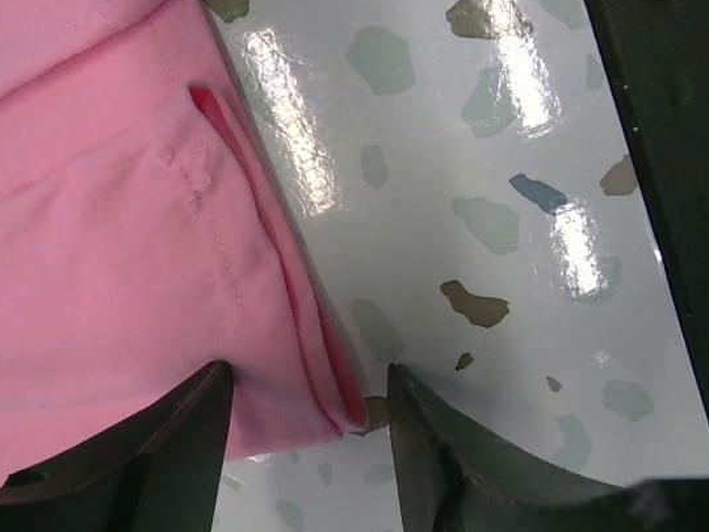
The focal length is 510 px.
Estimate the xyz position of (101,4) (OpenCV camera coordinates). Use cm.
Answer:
(-7.1, -7.4, 14.4)

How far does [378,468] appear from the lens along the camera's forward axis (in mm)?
156

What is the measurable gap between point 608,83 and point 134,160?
0.13 m

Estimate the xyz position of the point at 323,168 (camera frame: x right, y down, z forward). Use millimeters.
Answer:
(-9, -27, 143)

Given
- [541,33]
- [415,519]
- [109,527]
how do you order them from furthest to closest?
[541,33] > [415,519] > [109,527]

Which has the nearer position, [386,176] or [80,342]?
[386,176]

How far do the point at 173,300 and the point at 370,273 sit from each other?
62 mm

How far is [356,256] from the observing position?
0.15 m

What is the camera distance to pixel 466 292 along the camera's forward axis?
0.14 m

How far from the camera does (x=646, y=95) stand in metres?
0.12

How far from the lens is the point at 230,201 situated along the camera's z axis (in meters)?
0.15

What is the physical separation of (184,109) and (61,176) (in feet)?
0.15

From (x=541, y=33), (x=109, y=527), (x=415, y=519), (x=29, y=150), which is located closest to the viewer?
(x=109, y=527)

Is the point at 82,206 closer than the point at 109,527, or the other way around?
the point at 109,527

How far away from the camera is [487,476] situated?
0.07m

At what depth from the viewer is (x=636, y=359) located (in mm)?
138

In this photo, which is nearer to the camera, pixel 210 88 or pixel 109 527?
pixel 109 527

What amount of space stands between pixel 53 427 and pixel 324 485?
0.10 metres

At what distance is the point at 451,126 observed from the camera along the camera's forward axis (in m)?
0.14

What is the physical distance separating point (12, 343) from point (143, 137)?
3.45 inches

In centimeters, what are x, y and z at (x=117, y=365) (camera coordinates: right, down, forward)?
(-7.8, 3.3, 16.4)

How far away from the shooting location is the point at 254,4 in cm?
13.7

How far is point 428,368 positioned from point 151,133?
4.16 inches
